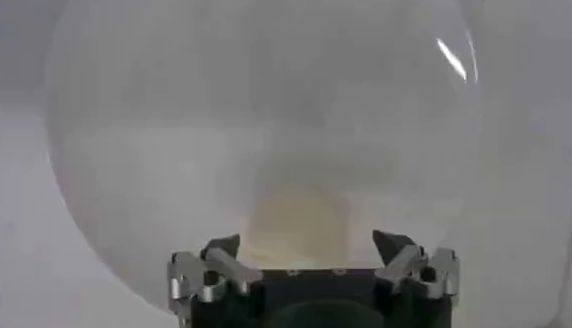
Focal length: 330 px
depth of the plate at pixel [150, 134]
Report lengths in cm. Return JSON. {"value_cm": 22.5}
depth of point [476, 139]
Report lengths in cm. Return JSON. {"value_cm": 27.2}
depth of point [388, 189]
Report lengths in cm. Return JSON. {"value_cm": 27.0}
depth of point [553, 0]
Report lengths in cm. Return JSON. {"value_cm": 28.0}
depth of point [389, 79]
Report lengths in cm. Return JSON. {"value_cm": 25.5}
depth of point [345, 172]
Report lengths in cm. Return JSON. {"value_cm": 26.2}
